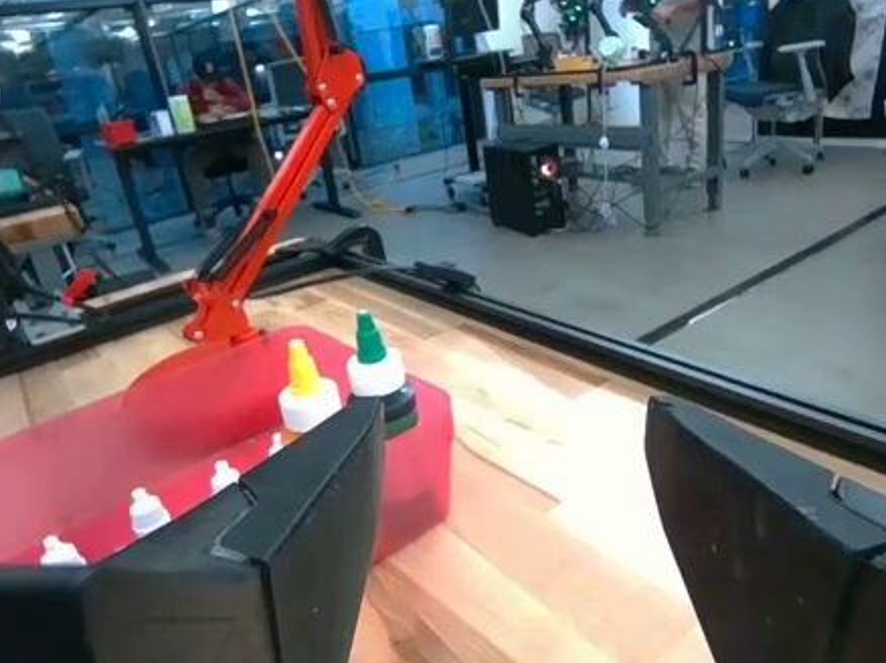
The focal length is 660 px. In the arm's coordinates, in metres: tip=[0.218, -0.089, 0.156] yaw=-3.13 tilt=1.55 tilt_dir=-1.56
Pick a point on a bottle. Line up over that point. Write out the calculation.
Bottle: pixel (310, 397)
Going straight down, the gripper lands: below the image
Offset right in the image ≈ -0.094 m
Offset up in the image ≈ 0.171 m
Image right, in the arm's axes = (cos(yaw), sin(yaw)) = (cos(-3.13), sin(-3.13)) = (-1.000, -0.012)
Image up, in the arm's axes = (-sin(yaw), cos(yaw)) = (0.012, -1.000)
Move = offset right × image right + offset up × image up = -0.094 × (-1.000, -0.012) + 0.171 × (0.012, -1.000) = (0.096, -0.170) m
Goal = tip + move = (0.218, -0.089) + (0.096, -0.170) = (0.314, -0.259) m
Length of the move = √(0.096² + (-0.170)²) = 0.195 m
Already lined up (within 0.02 m)? 0.195 ≥ 0.02, so no
